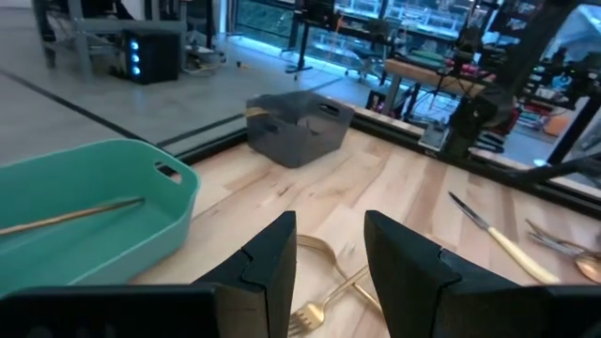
how much distance between gripper fingers and the teal bin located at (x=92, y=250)
Report lengths in cm.
30.8 cm

side-to-side offset of the fork located at (x=307, y=318) from fingertips
Report lengths in cm.
0.7 cm to the left

Give me the depth of the fork located at (x=307, y=318). Report lengths in cm.
29.0 cm

